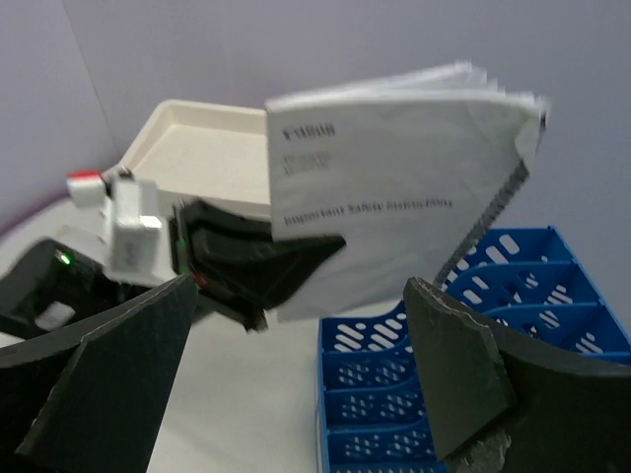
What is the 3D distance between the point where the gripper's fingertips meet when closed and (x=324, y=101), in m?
0.11

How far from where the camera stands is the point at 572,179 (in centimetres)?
52.3

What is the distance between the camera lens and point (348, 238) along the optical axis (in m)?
0.31

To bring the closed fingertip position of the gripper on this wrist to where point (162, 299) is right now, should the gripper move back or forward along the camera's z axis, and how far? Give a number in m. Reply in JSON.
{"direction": "back", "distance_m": 0.032}

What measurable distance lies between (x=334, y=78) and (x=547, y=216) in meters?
0.39

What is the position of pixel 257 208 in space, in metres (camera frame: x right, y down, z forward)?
(-0.079, -0.046, 0.524)

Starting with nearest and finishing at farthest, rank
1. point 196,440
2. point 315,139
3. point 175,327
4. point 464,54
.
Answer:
point 175,327
point 315,139
point 464,54
point 196,440

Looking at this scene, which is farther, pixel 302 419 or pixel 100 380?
pixel 302 419

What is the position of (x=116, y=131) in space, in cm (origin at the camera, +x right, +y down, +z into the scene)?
(-49.6, -27.6, 95.4)

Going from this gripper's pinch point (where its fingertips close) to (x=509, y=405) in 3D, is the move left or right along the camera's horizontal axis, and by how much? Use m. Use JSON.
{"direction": "right", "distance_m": 0.043}

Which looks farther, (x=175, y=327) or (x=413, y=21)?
(x=413, y=21)

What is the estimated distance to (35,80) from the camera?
0.77 metres

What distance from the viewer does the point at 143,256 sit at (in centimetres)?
22.5

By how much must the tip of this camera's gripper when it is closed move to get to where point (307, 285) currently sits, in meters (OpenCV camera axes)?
(-0.001, 0.022, 0.195)

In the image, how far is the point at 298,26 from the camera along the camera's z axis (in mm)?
581

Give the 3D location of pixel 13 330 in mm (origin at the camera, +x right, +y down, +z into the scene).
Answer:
(-199, 58, 251)

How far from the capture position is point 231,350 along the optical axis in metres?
0.64

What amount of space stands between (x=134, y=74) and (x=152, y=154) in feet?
1.07

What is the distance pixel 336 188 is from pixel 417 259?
130 mm

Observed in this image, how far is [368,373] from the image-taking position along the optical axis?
551 millimetres

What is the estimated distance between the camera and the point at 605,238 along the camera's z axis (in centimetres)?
54.7

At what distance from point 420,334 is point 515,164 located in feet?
0.63

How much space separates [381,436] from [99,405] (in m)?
0.44

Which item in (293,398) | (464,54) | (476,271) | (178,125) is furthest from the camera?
(178,125)

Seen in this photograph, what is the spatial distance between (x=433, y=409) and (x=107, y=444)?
8.9cm

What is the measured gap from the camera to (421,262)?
0.36 m

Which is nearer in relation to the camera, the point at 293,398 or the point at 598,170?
the point at 598,170
